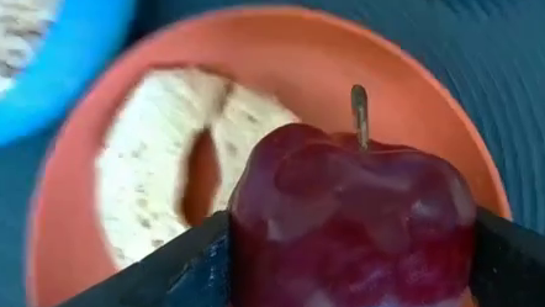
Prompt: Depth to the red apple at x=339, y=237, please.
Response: Roughly 0.078 meters.

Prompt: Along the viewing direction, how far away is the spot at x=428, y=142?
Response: Roughly 0.147 meters.

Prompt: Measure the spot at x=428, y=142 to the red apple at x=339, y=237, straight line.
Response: Roughly 0.086 meters.

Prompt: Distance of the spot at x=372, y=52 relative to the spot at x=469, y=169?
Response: Roughly 0.055 meters.

